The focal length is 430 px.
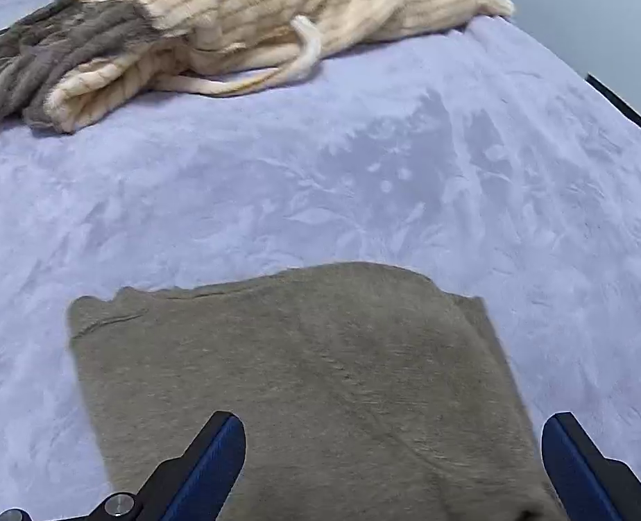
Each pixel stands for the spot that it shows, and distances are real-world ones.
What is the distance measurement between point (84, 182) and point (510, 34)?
0.59 meters

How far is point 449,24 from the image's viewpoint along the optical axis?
21.05 inches

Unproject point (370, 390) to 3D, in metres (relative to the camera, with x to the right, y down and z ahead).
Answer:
(0.026, 0.070, 0.222)

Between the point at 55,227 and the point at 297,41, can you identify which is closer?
the point at 55,227

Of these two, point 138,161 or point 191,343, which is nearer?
point 191,343

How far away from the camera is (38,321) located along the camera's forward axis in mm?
262

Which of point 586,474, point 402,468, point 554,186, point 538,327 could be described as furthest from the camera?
point 554,186

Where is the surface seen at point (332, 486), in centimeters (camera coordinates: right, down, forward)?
(0.3, 11.3, 19.4)

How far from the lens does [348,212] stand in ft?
1.06

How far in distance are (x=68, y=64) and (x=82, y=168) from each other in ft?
0.41

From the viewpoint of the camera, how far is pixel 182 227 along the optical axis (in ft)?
1.00

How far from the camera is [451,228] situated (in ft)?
1.03

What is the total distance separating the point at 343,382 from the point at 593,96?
48.8cm

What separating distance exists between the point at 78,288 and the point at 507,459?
0.30 m

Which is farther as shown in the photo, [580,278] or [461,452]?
[580,278]

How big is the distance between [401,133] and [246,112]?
0.481ft

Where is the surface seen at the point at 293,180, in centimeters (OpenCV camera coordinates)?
(-2.2, -6.3, 33.5)

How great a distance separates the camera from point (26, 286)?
277mm

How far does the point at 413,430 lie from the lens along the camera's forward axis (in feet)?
0.69

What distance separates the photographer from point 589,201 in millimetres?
327

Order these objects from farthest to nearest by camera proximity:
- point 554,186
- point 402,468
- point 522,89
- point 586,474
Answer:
point 522,89 → point 554,186 → point 402,468 → point 586,474

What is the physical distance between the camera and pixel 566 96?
435mm

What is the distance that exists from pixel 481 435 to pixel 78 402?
246 millimetres
